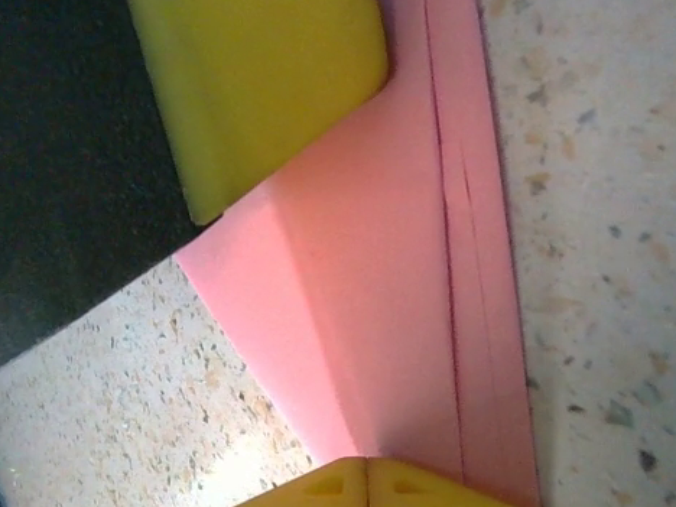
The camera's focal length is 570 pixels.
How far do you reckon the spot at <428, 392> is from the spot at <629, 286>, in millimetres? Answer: approx. 33 mm
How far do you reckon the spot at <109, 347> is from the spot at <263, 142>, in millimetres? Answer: approx. 142 mm
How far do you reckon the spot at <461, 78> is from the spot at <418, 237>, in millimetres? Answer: approx. 22 mm
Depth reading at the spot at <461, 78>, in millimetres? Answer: approx. 74 mm
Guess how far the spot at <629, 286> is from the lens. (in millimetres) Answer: approx. 61 mm
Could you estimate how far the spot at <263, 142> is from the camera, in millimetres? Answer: approx. 65 mm
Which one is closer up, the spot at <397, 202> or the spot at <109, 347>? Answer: the spot at <397, 202>
